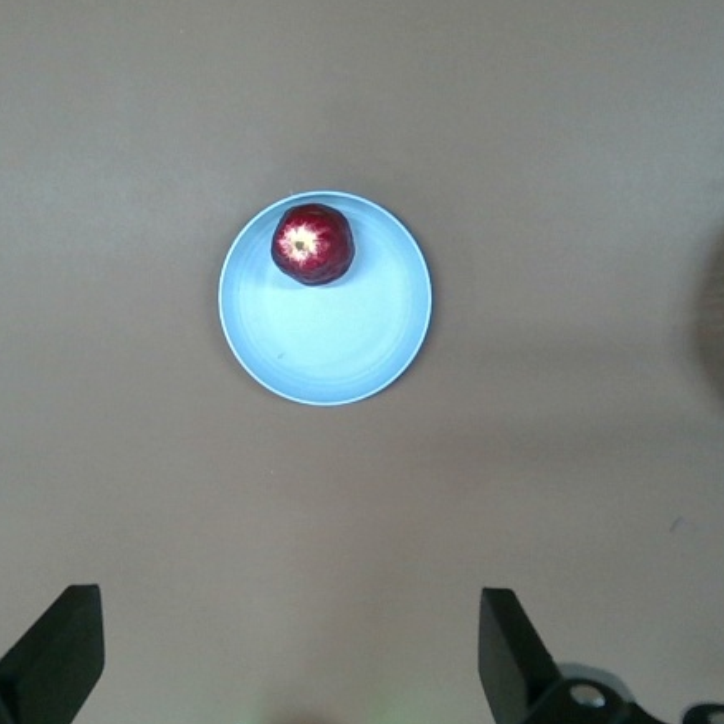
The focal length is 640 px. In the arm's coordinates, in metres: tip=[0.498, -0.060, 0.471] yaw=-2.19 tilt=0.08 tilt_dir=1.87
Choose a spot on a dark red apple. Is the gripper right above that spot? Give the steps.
Dark red apple: at (313, 245)
Where the gripper would land: (343, 376)
Offset right in the picture ≈ -0.020 m
Offset up in the picture ≈ 0.120 m
Picture right, in the arm's axes = (cos(yaw), sin(yaw)) = (cos(-2.19), sin(-2.19)) = (-0.580, -0.814)
Picture up, in the arm's axes = (-sin(yaw), cos(yaw)) = (0.814, -0.580)
Move = offset right × picture right + offset up × picture up = -0.020 × (-0.580, -0.814) + 0.120 × (0.814, -0.580) = (0.109, -0.053) m
Target = tip + move = (0.498, -0.060) + (0.109, -0.053) = (0.607, -0.113) m
Distance to move = √(0.109² + (-0.053)²) = 0.121 m
Lined up (within 0.02 m)? 0.121 ≥ 0.02, so no
